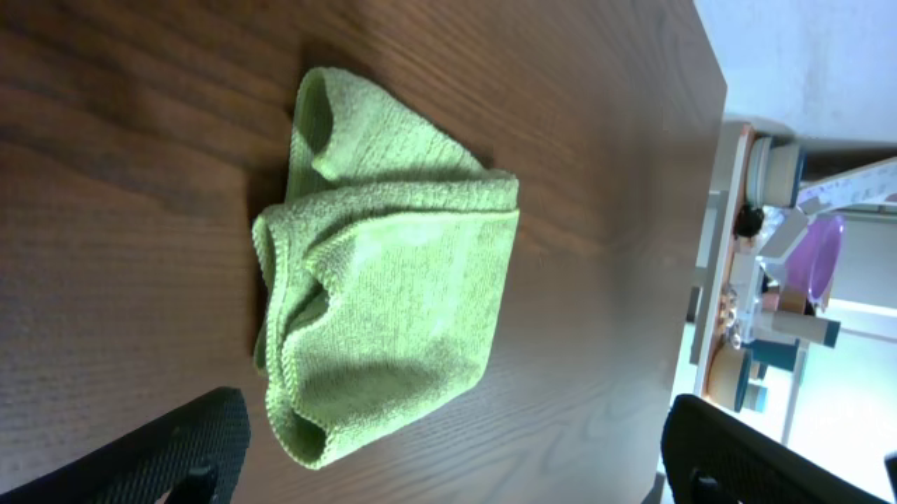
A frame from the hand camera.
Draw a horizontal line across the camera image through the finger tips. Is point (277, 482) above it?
No.
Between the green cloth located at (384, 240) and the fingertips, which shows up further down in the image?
The fingertips.
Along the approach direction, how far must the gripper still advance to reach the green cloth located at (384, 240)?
Approx. 10.8cm.
